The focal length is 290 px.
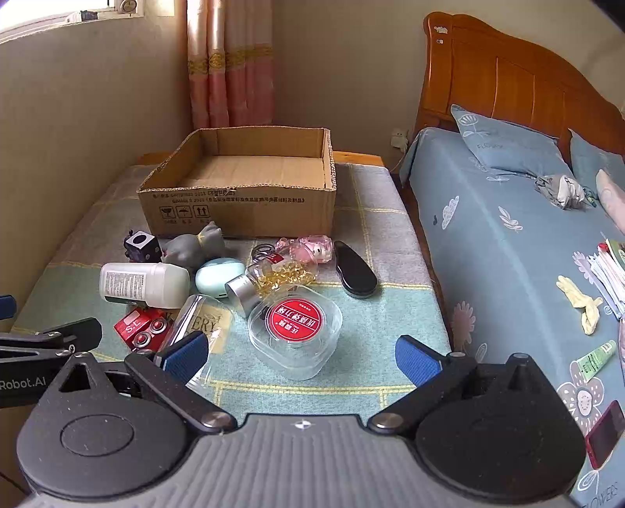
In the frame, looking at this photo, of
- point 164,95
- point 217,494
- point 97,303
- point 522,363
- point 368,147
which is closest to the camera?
point 217,494

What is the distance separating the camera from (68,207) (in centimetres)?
38.4

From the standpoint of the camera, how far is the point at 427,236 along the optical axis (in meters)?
1.058

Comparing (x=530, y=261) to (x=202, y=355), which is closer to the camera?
(x=202, y=355)

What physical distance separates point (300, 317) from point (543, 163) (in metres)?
1.372

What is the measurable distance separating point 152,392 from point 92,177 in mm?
566

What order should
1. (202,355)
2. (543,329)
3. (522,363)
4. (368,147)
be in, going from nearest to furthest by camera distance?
(522,363) → (202,355) → (543,329) → (368,147)

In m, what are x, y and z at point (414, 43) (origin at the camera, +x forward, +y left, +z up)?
(1.025, -0.542, 1.098)

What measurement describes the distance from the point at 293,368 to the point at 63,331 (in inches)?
7.18

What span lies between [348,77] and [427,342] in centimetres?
138.9

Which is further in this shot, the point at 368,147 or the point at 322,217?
the point at 368,147

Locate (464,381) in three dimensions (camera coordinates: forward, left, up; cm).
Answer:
(7.4, -4.9, -3.5)

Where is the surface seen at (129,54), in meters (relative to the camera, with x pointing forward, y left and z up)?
(0.432, 0.392, 0.482)

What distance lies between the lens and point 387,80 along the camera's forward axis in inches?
47.08

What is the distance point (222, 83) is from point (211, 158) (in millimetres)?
373

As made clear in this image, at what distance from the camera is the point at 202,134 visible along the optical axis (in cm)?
50.0

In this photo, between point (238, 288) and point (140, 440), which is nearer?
point (140, 440)

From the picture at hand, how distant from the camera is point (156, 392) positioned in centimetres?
6.4

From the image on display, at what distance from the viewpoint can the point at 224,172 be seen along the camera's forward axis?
1.582 feet

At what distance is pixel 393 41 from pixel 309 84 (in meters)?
0.493

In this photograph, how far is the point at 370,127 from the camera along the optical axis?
4.593 feet

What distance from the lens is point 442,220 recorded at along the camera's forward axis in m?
0.930

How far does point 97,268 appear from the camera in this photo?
13.08 inches
